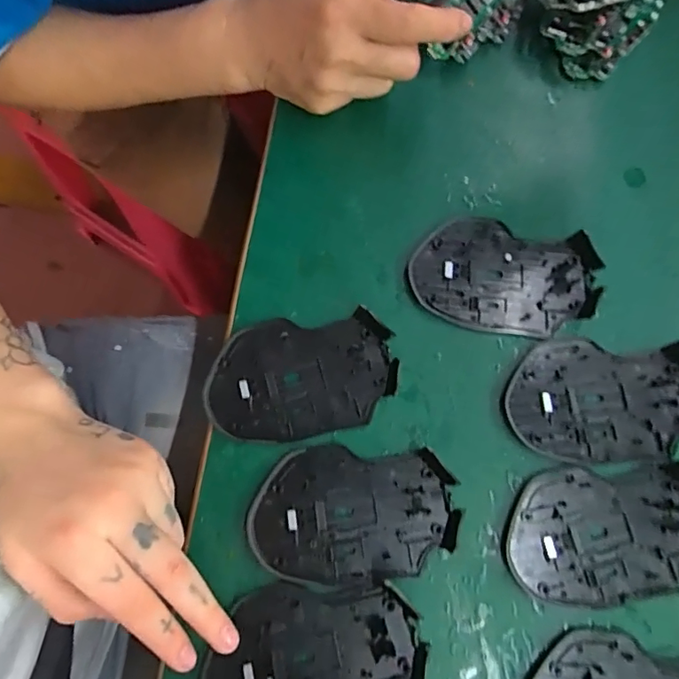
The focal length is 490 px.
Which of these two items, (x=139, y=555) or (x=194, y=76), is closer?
(x=139, y=555)

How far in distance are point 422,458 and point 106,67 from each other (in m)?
0.34

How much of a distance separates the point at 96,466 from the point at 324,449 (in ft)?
0.40

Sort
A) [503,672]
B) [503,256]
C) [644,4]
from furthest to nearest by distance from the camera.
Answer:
[644,4] → [503,256] → [503,672]

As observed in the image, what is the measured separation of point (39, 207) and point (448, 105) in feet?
3.73

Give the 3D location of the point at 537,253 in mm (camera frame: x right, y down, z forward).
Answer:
(130, -57, 325)

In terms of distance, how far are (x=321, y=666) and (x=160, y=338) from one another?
0.950 feet

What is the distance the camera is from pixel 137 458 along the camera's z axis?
266 millimetres

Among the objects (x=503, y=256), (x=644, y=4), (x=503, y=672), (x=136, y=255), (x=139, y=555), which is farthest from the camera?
(x=136, y=255)

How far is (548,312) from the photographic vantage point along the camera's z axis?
31.4 centimetres

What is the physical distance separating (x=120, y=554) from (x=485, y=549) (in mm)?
194

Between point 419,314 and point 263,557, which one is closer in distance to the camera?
point 263,557

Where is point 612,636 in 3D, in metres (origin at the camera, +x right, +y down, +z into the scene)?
(0.148, 0.161, 0.268)

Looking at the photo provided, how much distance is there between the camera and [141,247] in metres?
0.91

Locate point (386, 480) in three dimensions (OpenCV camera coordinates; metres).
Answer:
(0.027, 0.083, 0.289)

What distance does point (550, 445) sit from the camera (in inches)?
11.55

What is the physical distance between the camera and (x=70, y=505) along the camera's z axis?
23.4cm

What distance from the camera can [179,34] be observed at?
13.02 inches

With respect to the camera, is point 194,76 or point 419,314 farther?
point 194,76

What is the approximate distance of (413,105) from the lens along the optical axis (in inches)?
13.64

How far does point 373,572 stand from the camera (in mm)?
275

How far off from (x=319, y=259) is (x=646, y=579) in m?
0.27

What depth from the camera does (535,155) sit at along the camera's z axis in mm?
346
